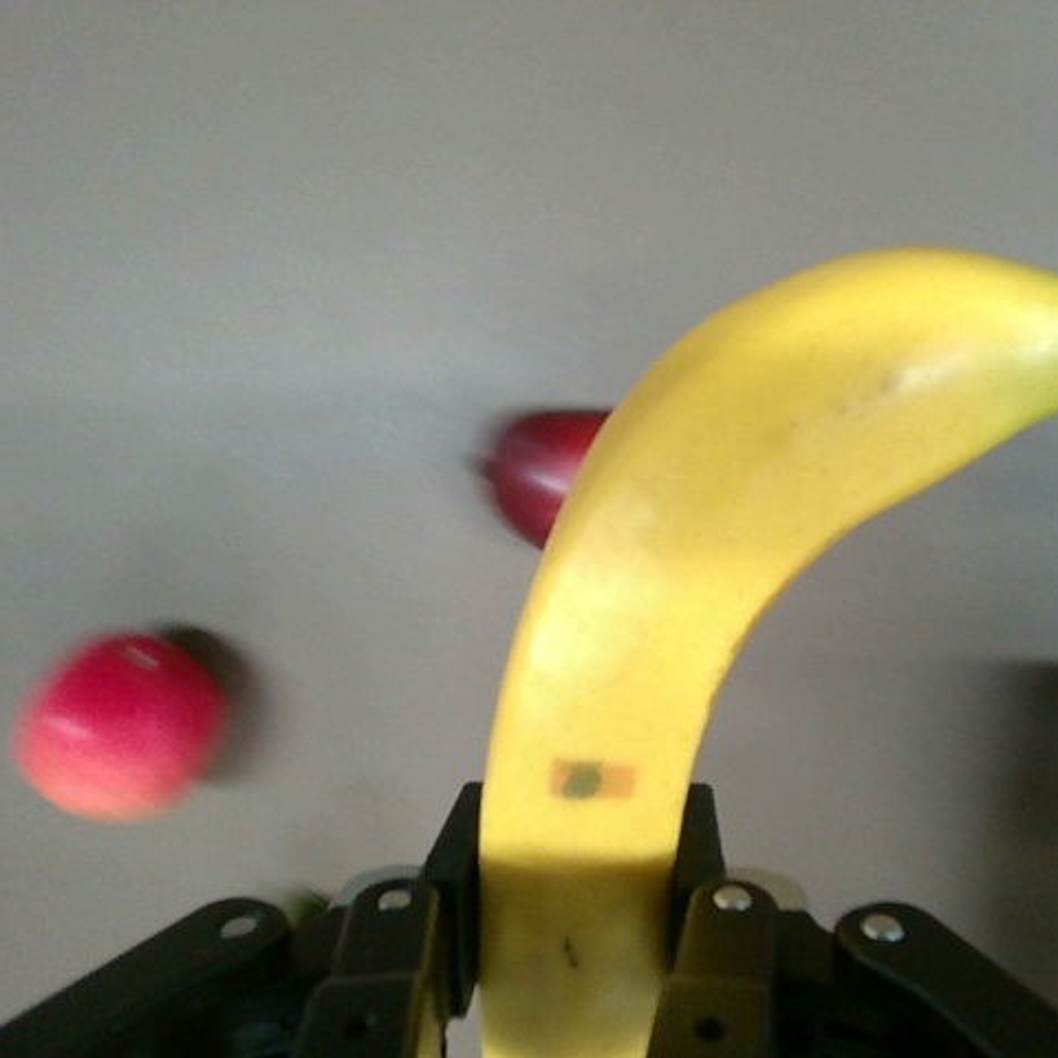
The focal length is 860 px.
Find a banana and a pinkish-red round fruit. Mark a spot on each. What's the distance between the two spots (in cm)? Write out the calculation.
Banana: at (873, 373), depth ≈ 10.8 cm
Pinkish-red round fruit: at (117, 732), depth ≈ 35.0 cm
Gap across the image ≈ 26.5 cm
Depth gap = 35.0 - 10.8 = 24.2 cm
Straight-line distance = √(gap across the image² + depth gap²) = √(26.5² + 24.2²) = 35.9 cm
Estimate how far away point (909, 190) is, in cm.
35.5
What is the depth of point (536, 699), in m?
0.120
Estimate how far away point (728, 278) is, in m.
0.365
